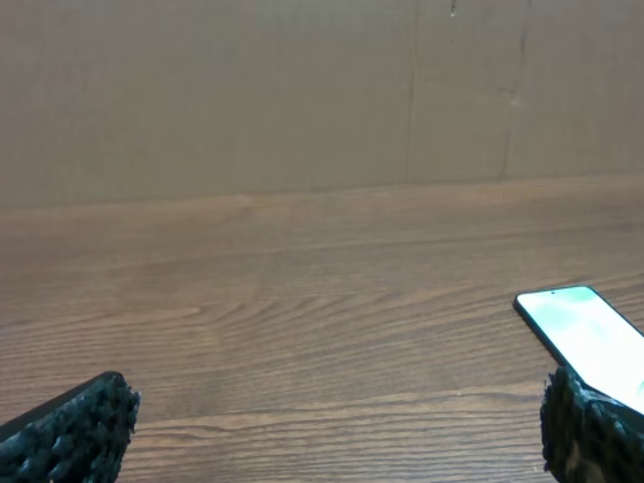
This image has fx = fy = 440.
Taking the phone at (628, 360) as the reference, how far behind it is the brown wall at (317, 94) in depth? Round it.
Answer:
The brown wall at (317, 94) is 10 in farther back.
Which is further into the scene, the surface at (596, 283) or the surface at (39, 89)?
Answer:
My answer is the surface at (39, 89).
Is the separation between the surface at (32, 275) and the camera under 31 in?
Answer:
Yes.
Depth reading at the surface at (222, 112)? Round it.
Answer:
22 in, roughly.
